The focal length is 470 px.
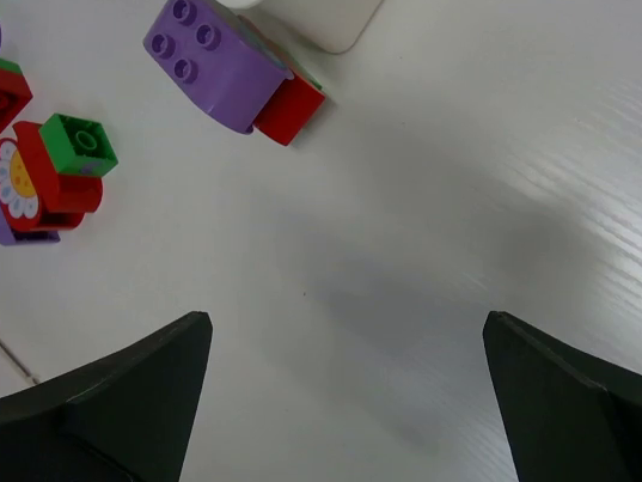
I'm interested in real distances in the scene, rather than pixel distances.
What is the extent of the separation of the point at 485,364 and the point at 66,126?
28.1cm

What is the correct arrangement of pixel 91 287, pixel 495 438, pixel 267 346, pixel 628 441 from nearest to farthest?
pixel 628 441 < pixel 495 438 < pixel 267 346 < pixel 91 287

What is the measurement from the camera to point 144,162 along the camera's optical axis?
306 millimetres

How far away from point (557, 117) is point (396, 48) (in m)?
0.084

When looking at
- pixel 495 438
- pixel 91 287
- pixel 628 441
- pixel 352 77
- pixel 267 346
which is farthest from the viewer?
pixel 91 287

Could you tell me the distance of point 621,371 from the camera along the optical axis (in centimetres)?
9.1

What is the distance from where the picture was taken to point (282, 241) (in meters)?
0.263

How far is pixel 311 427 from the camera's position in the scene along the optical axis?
259 millimetres

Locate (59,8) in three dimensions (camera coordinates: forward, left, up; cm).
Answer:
(33.4, 17.7, 15.7)

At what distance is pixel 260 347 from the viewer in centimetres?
27.2

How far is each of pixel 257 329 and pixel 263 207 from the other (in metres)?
0.070

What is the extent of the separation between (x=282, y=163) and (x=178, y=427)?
0.166m

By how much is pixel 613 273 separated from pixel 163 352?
0.181 metres

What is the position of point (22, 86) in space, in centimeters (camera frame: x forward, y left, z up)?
(34.5, 20.9, 10.8)

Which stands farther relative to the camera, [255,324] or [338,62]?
[255,324]

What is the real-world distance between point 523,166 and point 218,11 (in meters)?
0.144

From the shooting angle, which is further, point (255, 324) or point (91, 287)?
point (91, 287)

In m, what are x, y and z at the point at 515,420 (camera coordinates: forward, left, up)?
(0.118, -0.051, -0.047)

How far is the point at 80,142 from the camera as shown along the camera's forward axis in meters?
0.301

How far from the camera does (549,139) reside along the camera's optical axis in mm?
202

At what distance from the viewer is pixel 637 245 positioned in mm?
188

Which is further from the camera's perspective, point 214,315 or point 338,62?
point 214,315

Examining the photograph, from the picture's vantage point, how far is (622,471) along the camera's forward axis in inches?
2.79
